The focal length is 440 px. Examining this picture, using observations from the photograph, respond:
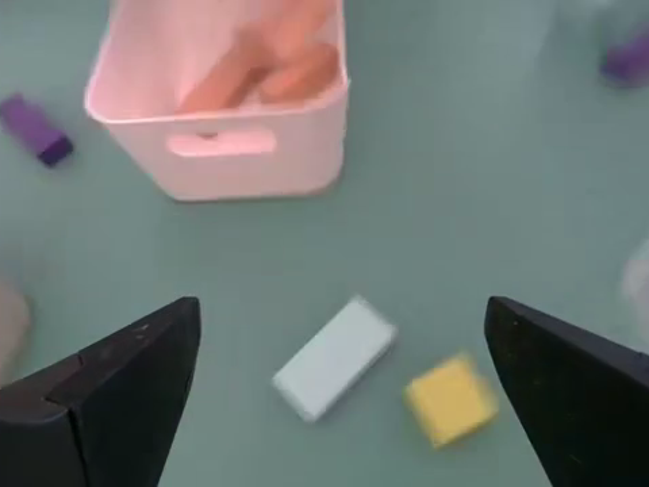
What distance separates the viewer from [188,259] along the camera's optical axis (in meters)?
0.260

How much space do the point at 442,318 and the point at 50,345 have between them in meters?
0.219

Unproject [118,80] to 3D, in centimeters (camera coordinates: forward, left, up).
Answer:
(25.0, 12.0, 9.5)

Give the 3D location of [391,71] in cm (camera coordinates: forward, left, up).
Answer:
(31.7, -4.8, 12.4)

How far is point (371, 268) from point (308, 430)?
9.1 centimetres

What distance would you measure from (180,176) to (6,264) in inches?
5.16

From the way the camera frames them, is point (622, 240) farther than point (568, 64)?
No

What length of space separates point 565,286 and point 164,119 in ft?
0.728

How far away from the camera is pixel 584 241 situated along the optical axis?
243 mm

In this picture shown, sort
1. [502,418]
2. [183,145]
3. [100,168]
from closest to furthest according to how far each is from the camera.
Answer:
[502,418] → [183,145] → [100,168]

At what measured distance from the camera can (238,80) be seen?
302 mm

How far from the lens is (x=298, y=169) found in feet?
0.831

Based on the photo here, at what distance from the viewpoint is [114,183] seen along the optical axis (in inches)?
11.53

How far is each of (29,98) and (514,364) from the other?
0.396m

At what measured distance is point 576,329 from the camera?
0.088 m

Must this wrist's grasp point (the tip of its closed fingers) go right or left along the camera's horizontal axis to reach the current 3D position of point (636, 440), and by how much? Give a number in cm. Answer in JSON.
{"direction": "right", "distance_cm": 4.1}

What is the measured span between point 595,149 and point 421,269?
5.31 inches

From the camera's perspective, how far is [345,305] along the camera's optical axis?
0.238 m

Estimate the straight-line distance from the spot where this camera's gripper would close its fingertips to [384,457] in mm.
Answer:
123

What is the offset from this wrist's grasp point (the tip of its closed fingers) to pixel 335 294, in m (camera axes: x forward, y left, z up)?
(0.132, 0.000, -0.008)

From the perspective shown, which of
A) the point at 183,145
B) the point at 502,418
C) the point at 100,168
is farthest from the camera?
the point at 100,168

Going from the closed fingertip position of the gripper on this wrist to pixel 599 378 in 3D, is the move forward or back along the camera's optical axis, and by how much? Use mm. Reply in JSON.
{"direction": "back", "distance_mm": 36}

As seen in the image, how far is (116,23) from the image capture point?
25.2 centimetres

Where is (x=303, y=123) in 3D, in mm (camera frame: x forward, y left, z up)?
(220, 11, 60)

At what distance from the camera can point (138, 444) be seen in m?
0.074

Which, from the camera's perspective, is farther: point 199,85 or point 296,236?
point 199,85
